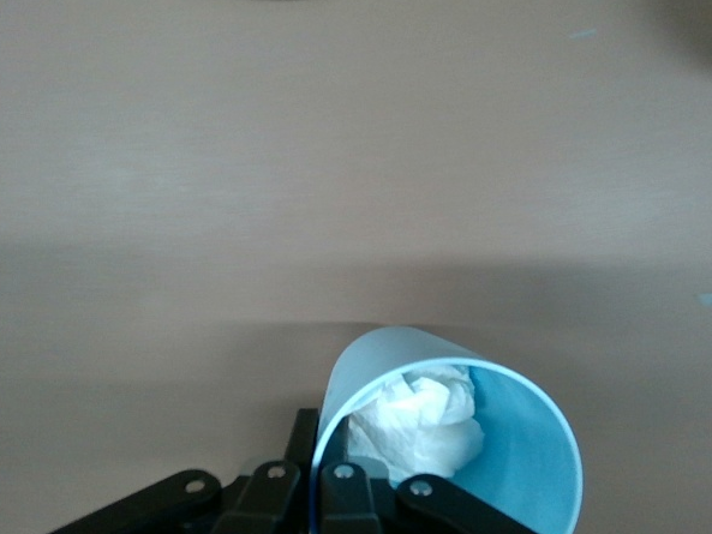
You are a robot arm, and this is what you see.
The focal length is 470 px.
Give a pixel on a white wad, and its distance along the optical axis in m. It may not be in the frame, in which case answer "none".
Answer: column 424, row 425, 0.177 m
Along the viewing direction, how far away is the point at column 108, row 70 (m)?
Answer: 0.204 m
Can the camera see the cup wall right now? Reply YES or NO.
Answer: YES
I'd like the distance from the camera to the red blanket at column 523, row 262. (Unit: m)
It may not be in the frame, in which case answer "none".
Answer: none
